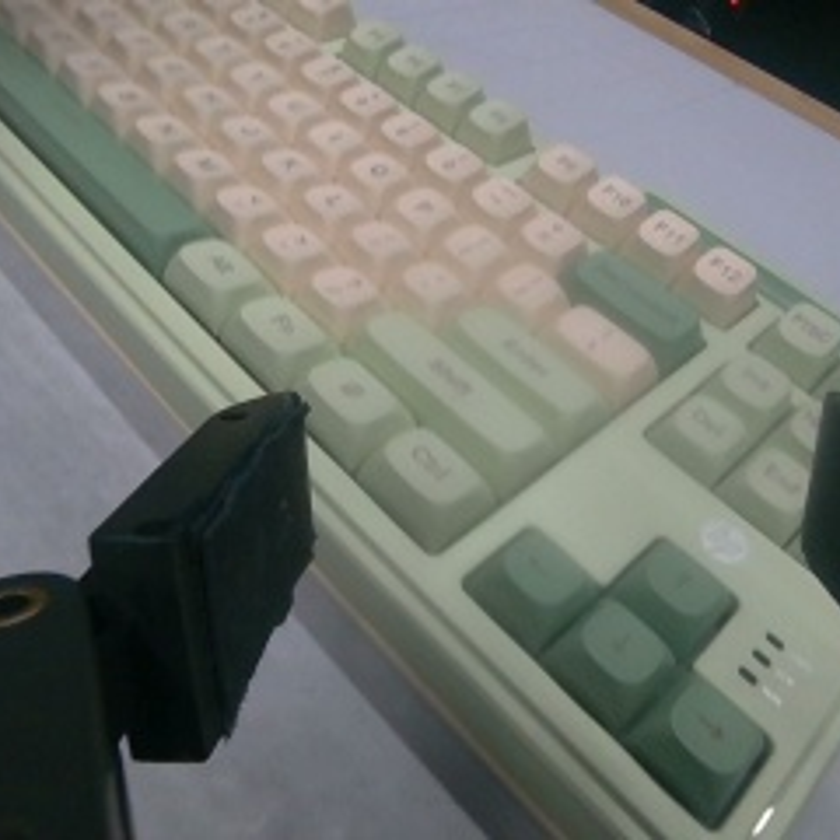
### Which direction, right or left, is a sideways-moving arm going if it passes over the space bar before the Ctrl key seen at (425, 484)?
right

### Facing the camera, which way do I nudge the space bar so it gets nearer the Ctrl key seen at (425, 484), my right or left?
left

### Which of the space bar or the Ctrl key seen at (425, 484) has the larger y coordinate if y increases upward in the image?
the space bar

